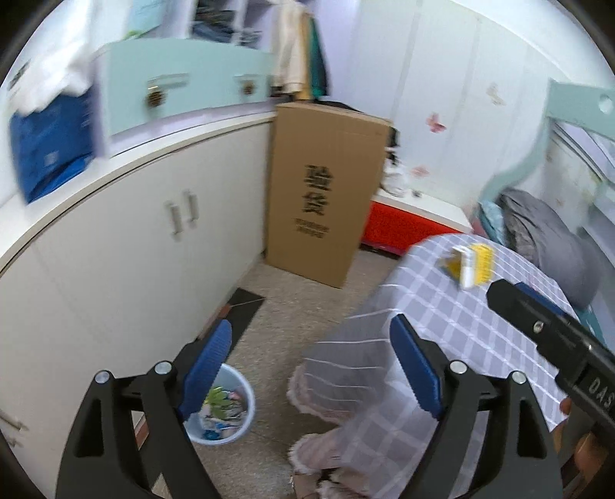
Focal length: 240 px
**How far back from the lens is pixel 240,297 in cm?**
107.8 cm

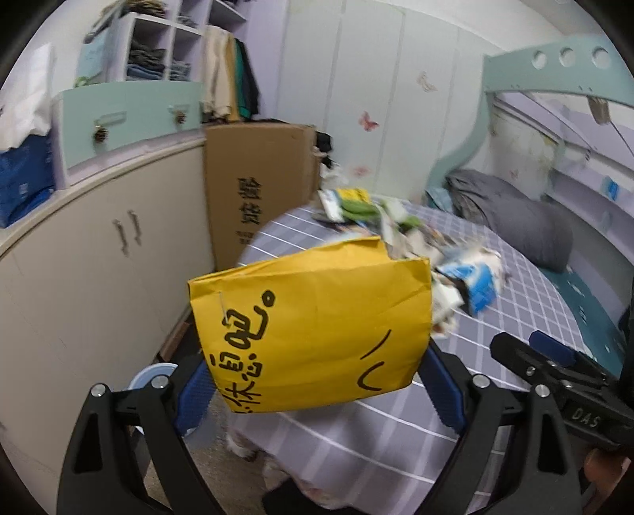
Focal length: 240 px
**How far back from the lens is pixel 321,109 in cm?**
133.9 cm

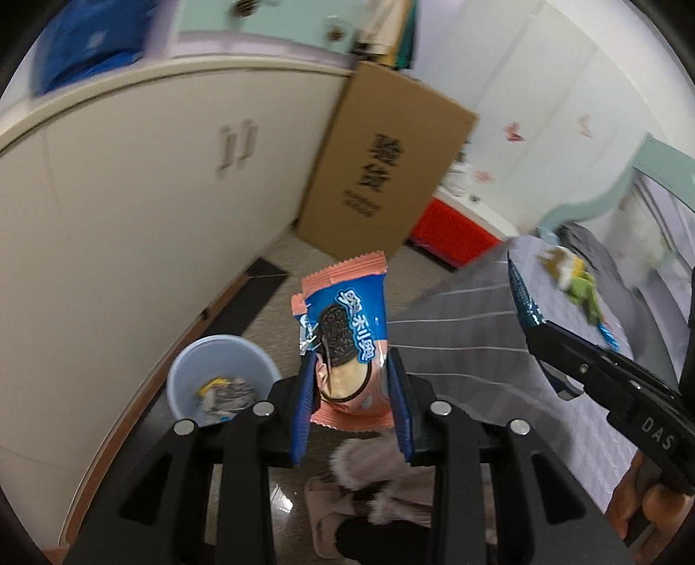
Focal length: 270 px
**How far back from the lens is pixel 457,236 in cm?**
130.9 cm

